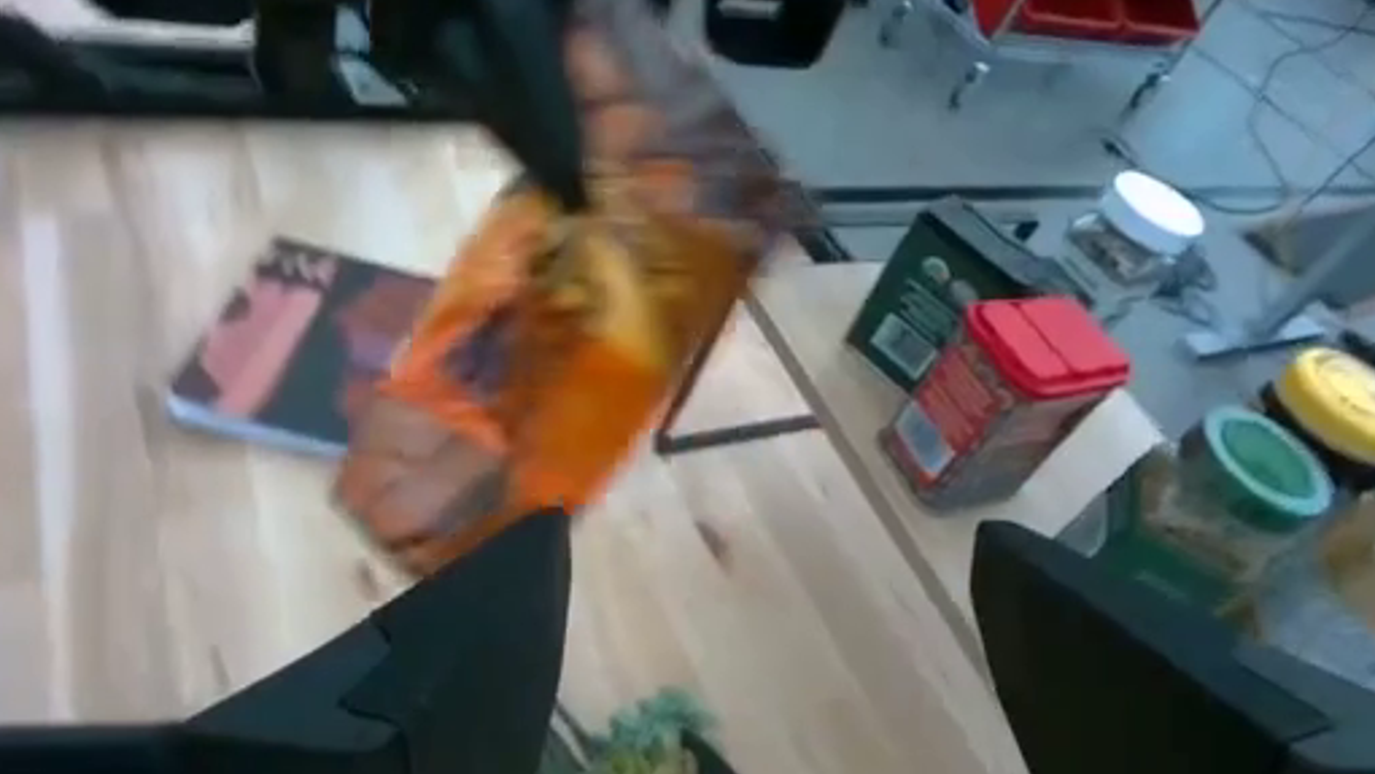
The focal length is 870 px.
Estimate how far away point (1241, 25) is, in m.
4.09
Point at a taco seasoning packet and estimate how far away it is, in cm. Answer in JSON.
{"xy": [581, 300], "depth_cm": 15.6}
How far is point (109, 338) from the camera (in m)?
0.47
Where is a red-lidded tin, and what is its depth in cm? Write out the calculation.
Pixel: (1031, 365)
Edges: (910, 482), (1081, 310)
Span in pixels = √((1081 - 910)² + (482 - 310)²) = 243 px
Real span ≈ 9.7 cm
Distance from the camera = focal length · real span / span in pixels = 870 · 9.7 / 243 = 34.7 cm
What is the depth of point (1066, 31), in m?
3.01
